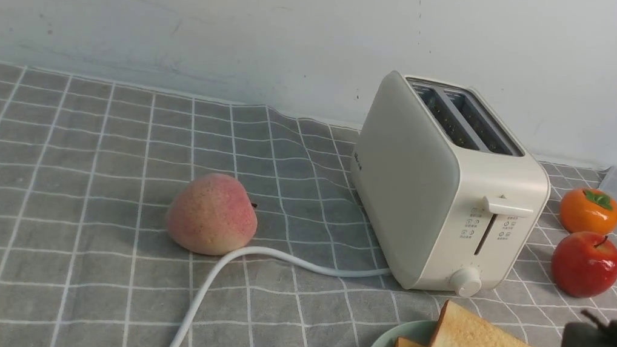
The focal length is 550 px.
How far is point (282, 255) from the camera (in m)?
0.529
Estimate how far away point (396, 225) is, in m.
0.544
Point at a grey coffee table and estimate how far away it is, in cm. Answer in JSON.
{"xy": [85, 289], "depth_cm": 43.4}
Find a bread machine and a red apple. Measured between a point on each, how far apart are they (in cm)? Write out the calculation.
Bread machine: at (430, 191), depth ≈ 50.1 cm
Red apple: at (585, 262), depth ≈ 61.6 cm
Gap across the image ≈ 19.7 cm
Depth gap = 61.6 - 50.1 = 11.5 cm
Straight-line distance = √(gap across the image² + depth gap²) = √(19.7² + 11.5²) = 22.8 cm
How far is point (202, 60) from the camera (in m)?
0.708
